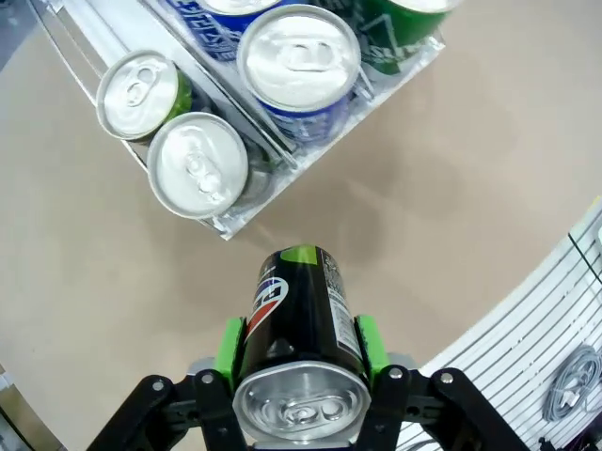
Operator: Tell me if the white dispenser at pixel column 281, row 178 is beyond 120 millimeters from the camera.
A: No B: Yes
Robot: B
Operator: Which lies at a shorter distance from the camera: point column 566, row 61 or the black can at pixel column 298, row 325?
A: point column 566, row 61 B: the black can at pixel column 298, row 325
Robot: B
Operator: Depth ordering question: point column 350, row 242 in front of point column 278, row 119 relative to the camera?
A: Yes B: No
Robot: B
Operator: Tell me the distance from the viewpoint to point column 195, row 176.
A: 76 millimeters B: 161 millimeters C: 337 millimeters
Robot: B
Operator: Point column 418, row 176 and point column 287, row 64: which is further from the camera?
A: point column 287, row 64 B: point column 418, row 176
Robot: B
